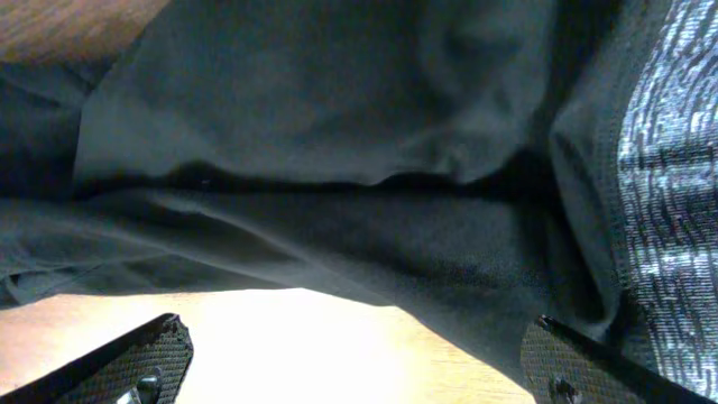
Please report the distance between the lens and pixel [635, 266]. No need to be exact. Reply in plain English.
Answer: About 0.11 metres from the camera.
Under 0.25 metres from the camera, pixel [477, 317]? (Y/N)
Answer: Y
Which is the closer of the two, pixel [390, 99] or pixel [539, 327]? Reply in plain English.
Answer: Pixel [539, 327] is nearer the lens.
I'm trying to tell which is farther from the camera, pixel [518, 216] or pixel [507, 380]. Reply in plain English.
Answer: Looks like pixel [507, 380].
depth from camera for pixel [548, 254]
No need to be exact. Reply in plain English.
Answer: Maybe 0.13 metres.
Estimate the true distance between pixel [507, 380] and pixel [477, 317]. No need to be exact. Reply in plain English.
Answer: Estimated: 0.13 metres.
Distance of pixel [635, 266] relative to pixel [390, 99]? No need to be exact. Reply in plain English.
Answer: 0.10 metres
